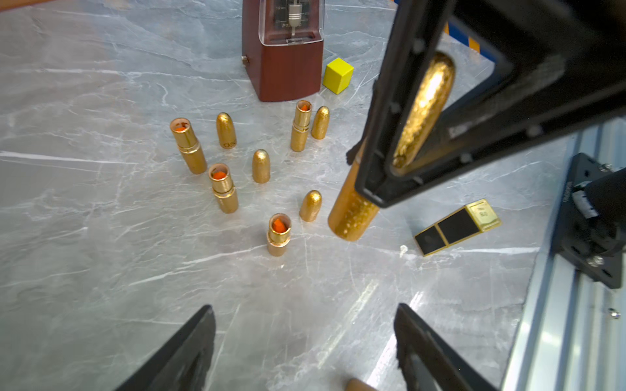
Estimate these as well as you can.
### What's the 3D distance the metronome at (x=288, y=68) to the black-and-gold lipstick at (x=457, y=225) (cm)?
24.2 centimeters

### How far is the gold lipstick at (x=354, y=213) located from pixel (x=305, y=208) (cm)?
12.1 centimeters

### From the camera's viewpoint, is the gold lipstick at (x=354, y=213) closer in than the metronome at (x=288, y=68)?
Yes

### Depth to the black-and-gold lipstick at (x=457, y=225), please. [cm]
18.7 centimeters

### In this picture, how far from the camera is pixel (x=476, y=327) (cm)?
20.8 centimeters

